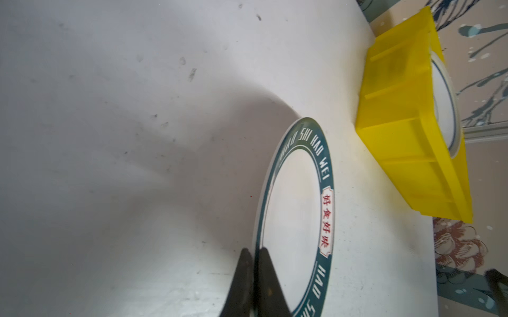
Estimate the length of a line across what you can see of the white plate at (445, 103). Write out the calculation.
Actual span ≈ 18.8 cm
Opposite edges: (435, 53), (454, 156)
Apparent span = sqrt((454 - 435)^2 + (156 - 53)^2) = 105 px
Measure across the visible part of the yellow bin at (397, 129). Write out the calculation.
Actual span ≈ 40.6 cm
Opposite edges: (384, 33), (430, 215)
Apparent span = sqrt((430 - 384)^2 + (215 - 33)^2) = 188 px
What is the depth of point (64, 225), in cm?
8.8
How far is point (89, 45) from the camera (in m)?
0.101
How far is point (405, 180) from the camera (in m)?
0.361
